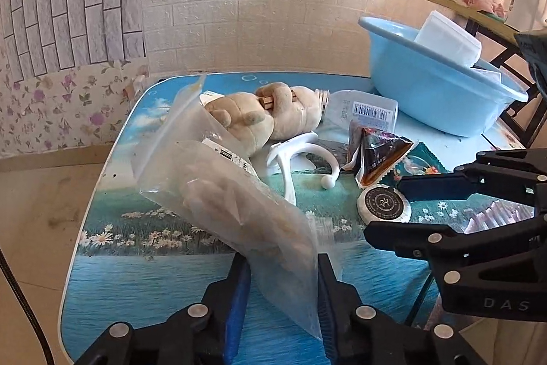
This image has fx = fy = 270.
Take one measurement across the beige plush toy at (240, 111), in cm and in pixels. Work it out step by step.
True size ≈ 4.4 cm
Opposite edges: (225, 95), (267, 141)
Apparent size = √((267 - 225)² + (141 - 95)²) = 62 px
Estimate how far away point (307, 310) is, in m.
0.114
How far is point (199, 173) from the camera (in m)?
0.109
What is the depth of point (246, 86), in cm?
30.8
